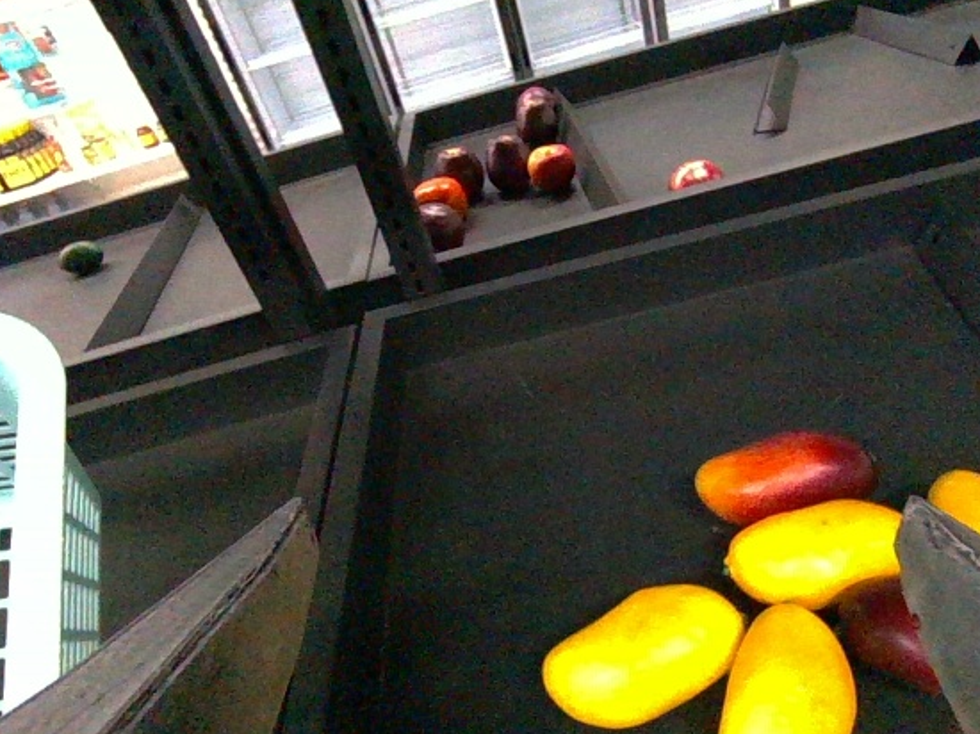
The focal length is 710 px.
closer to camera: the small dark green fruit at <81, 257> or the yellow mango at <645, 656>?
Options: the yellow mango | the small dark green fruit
the yellow mango

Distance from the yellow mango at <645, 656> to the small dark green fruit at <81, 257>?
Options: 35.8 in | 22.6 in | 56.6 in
56.6 in

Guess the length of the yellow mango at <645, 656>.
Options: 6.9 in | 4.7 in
4.7 in

